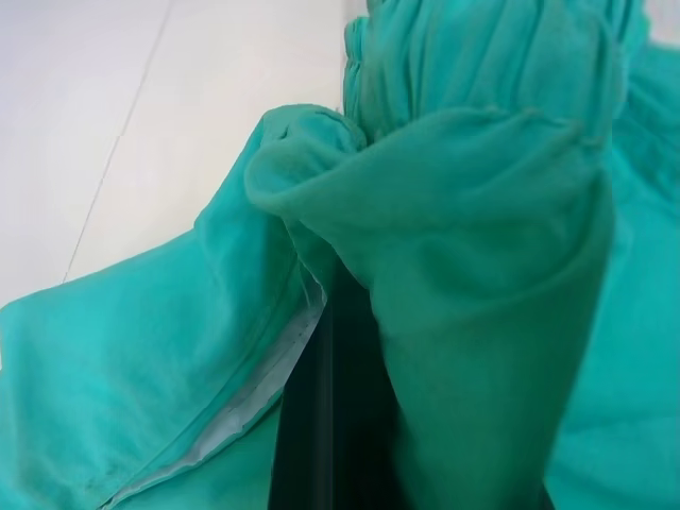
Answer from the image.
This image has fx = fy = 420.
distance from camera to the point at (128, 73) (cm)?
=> around 30.9 cm
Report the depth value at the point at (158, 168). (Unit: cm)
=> around 25.7 cm
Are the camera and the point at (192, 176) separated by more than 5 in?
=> yes
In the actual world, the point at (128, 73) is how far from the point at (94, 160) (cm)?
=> around 8.3 cm
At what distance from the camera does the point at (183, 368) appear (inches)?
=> around 3.6 in
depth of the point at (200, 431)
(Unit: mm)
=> around 96 mm
